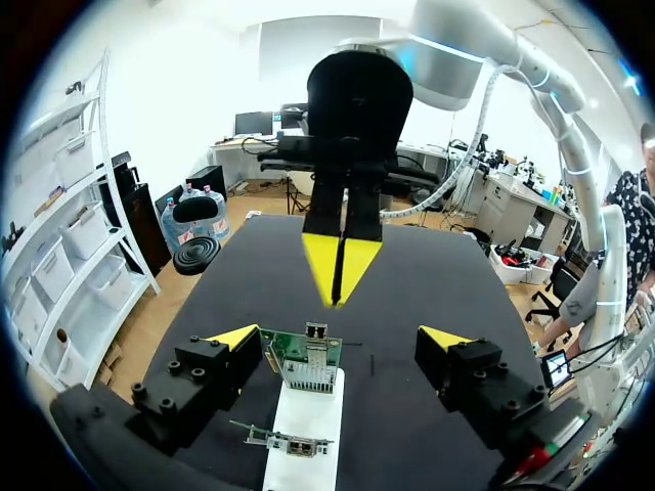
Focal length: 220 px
Question: is the silver metal port cage at x=308, y=371 closer than 14 centimetres to the camera
Answer: no

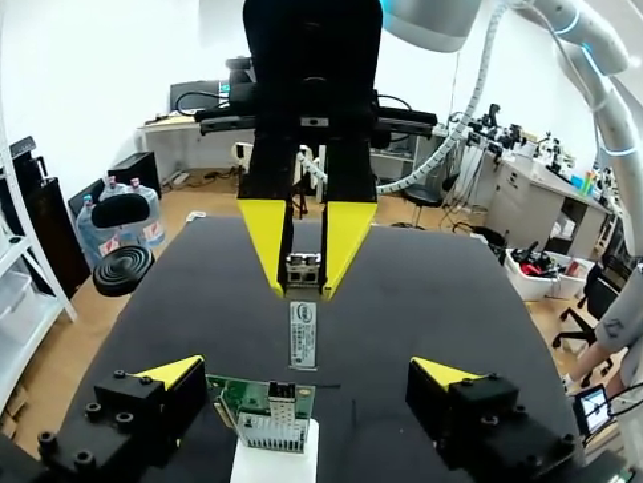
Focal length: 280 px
Question: is the surface at x=405, y=206 closer than 100 centimetres to the camera
Answer: no

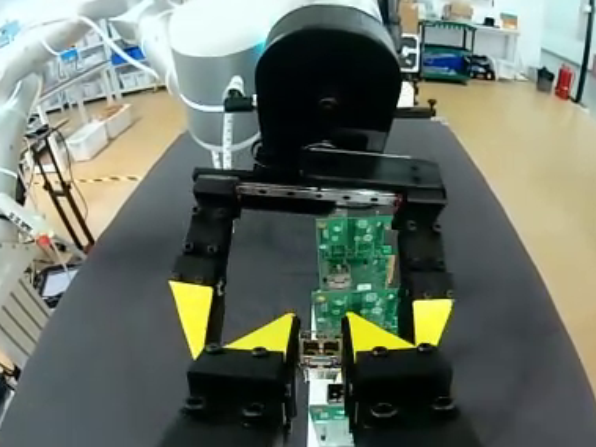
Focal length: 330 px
Question: is the module at x=320, y=356 closer than 8 centimetres to the camera
Answer: no

